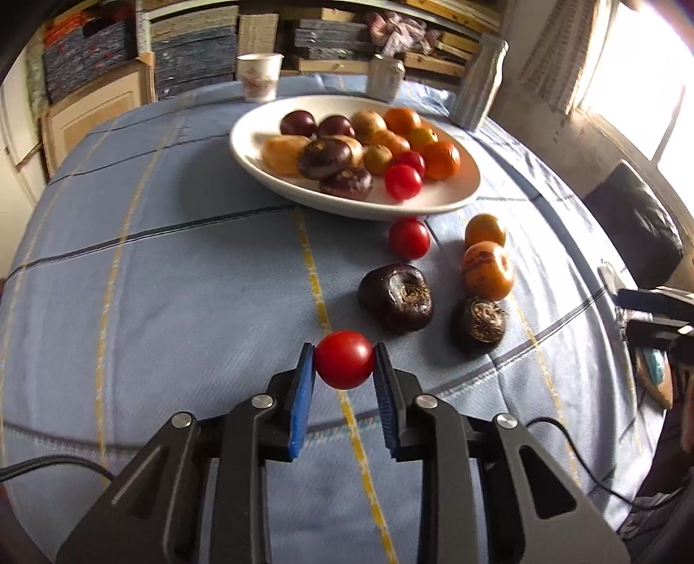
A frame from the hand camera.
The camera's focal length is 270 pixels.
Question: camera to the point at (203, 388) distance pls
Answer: 12.6cm

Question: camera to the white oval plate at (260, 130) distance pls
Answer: 24.5cm

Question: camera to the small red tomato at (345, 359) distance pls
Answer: 10.8cm

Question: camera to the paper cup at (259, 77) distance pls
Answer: 31.1cm

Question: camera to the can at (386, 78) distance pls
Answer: 36.9cm

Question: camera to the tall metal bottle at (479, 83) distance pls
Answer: 32.9cm

